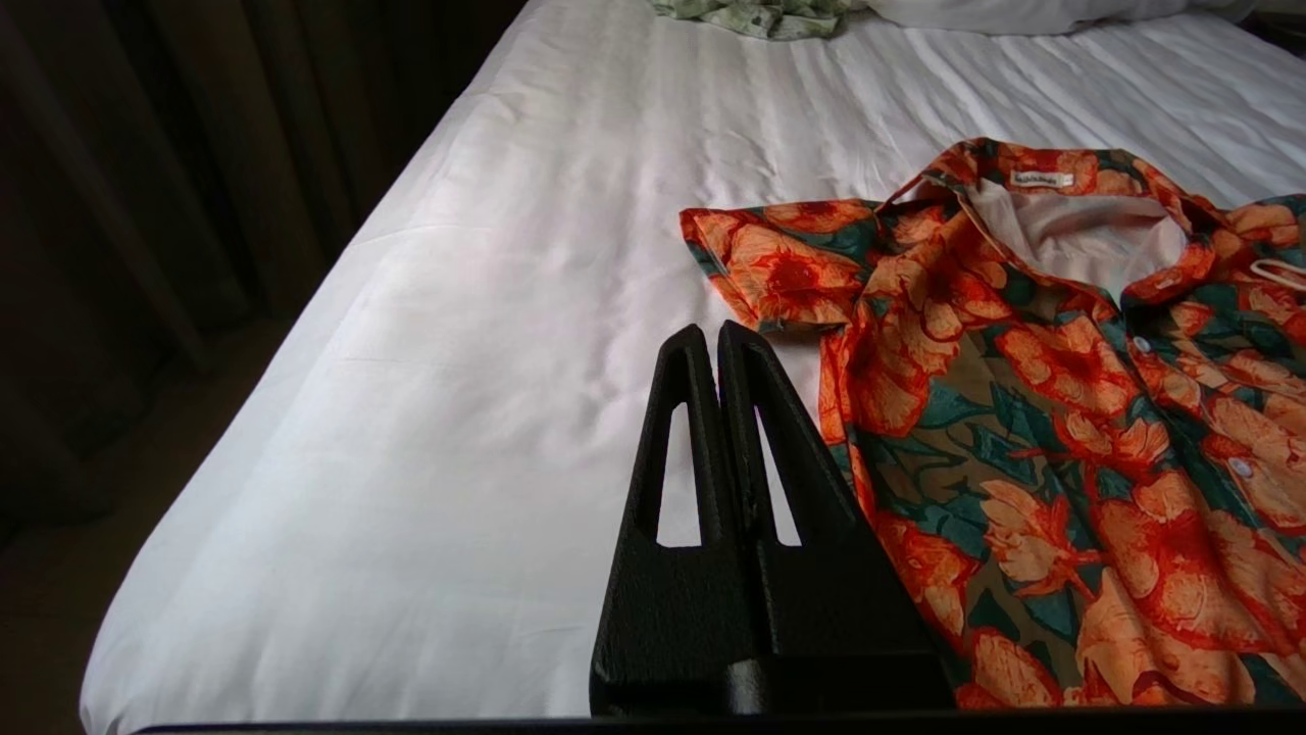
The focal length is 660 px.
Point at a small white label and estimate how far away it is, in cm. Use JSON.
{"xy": [1054, 180], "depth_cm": 64.6}
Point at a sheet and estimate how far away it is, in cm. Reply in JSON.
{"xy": [364, 583], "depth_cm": 26.9}
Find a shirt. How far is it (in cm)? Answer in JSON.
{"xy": [1063, 417], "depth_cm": 40.1}
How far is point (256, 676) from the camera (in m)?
0.24
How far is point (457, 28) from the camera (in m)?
1.98
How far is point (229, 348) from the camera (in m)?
1.26
